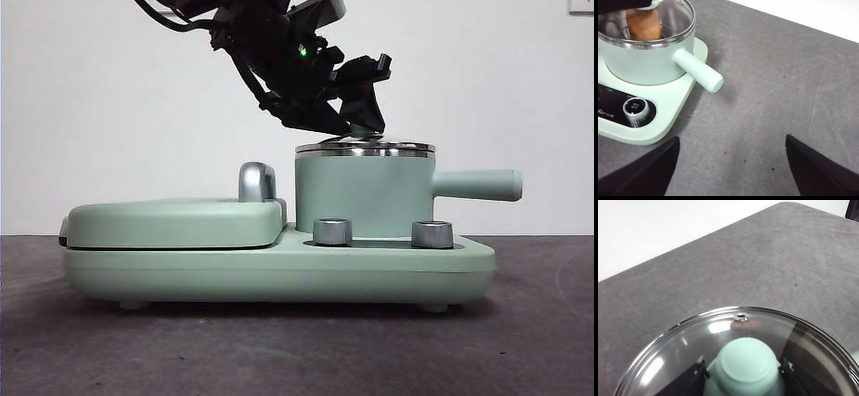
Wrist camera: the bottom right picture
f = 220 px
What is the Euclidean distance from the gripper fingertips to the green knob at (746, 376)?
18mm

